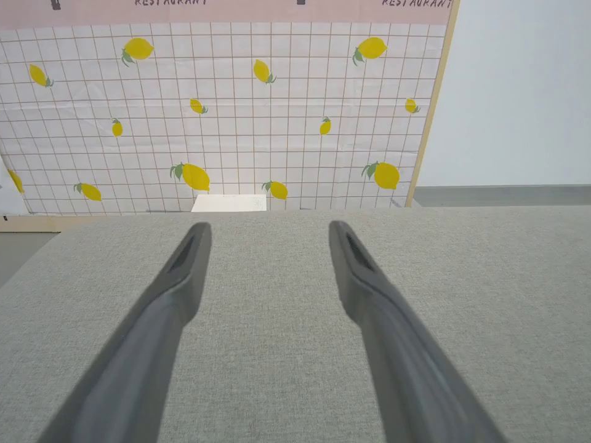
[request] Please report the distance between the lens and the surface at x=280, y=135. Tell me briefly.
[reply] In this image, the depth of the surface at x=280, y=135 is roughly 0.819 metres.
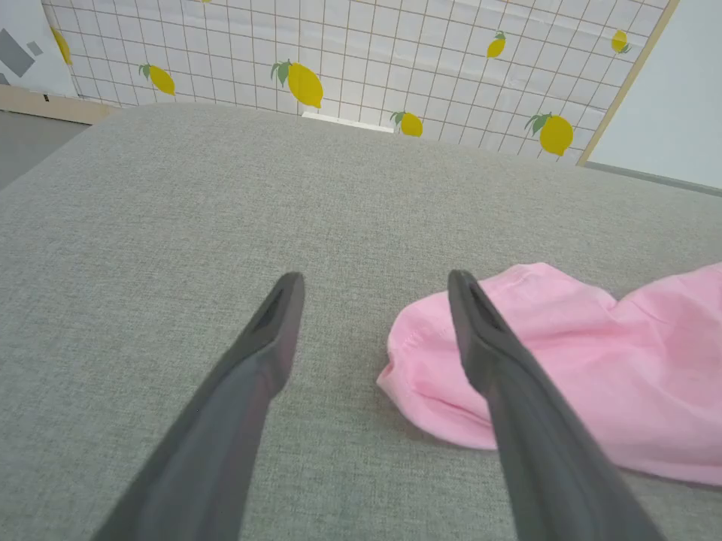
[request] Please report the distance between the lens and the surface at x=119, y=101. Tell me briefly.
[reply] In this image, the depth of the surface at x=119, y=101 is roughly 0.839 metres.
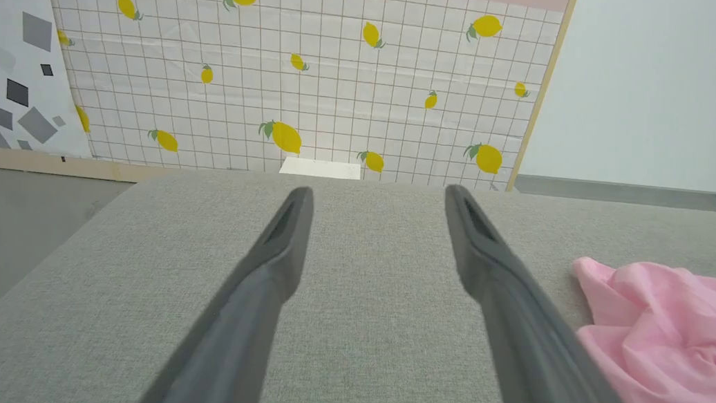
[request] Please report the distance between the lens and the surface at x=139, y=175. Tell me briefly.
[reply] In this image, the depth of the surface at x=139, y=175 is roughly 0.973 metres.
